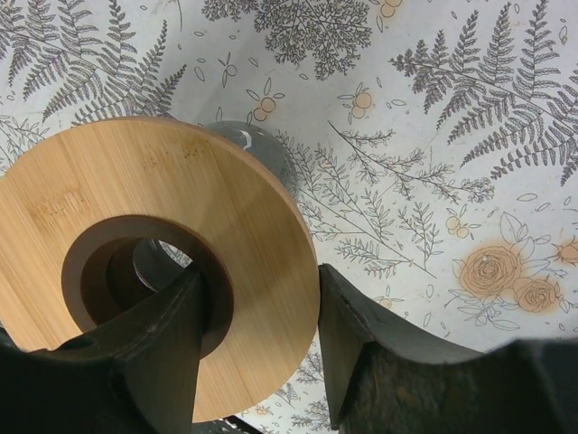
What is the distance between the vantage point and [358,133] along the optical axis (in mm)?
259

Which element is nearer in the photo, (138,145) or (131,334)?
(131,334)

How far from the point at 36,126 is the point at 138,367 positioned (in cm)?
26.4

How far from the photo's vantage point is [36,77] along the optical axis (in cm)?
25.1

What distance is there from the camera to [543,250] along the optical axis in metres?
0.283

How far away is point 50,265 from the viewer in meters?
0.128

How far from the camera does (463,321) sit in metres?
0.303

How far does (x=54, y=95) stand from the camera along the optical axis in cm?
25.5

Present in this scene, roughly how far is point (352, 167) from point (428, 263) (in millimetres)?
91

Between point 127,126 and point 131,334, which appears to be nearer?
point 131,334

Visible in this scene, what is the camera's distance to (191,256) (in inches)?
4.93

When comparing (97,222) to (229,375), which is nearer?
(97,222)

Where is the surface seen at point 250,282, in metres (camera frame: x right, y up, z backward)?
(-0.013, -0.022, -0.128)

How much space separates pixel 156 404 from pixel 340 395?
0.047 meters

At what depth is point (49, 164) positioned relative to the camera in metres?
0.116

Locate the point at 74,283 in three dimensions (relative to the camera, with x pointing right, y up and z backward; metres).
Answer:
(-0.074, -0.023, -0.130)

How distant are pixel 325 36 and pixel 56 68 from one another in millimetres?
177
